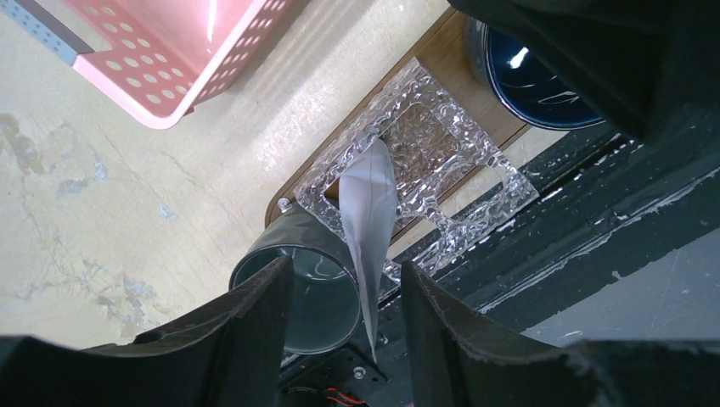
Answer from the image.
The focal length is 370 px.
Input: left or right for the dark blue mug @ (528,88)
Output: Right
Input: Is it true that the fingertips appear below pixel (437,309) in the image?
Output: No
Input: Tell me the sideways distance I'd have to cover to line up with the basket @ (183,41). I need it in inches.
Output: 5.3in to the left
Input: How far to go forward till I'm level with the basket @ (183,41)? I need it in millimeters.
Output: 202mm
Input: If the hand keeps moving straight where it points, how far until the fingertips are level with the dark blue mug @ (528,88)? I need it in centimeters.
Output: 9.4cm
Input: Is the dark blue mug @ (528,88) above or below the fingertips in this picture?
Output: Above
